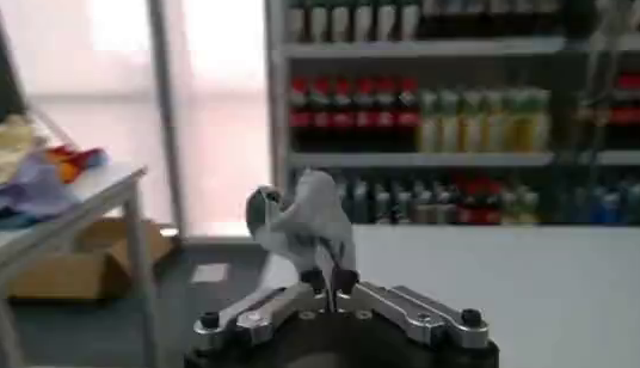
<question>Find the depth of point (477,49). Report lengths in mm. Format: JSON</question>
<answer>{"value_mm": 1237}</answer>
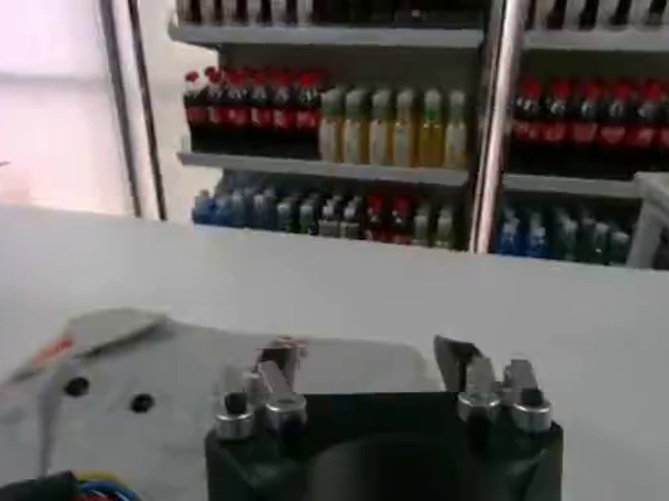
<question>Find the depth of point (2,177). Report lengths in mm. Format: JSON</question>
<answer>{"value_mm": 2529}</answer>
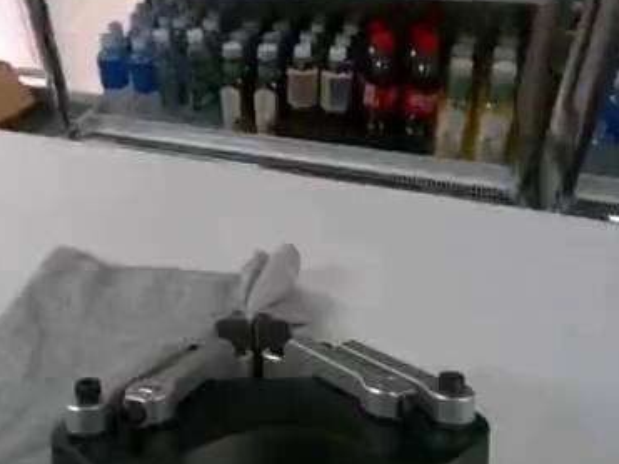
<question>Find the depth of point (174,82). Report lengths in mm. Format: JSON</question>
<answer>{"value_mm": 1143}</answer>
